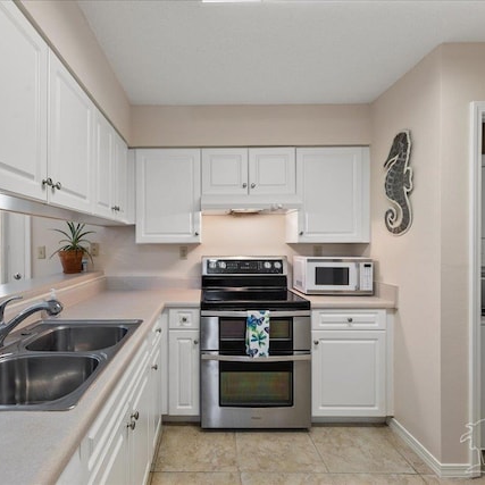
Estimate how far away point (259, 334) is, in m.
2.471
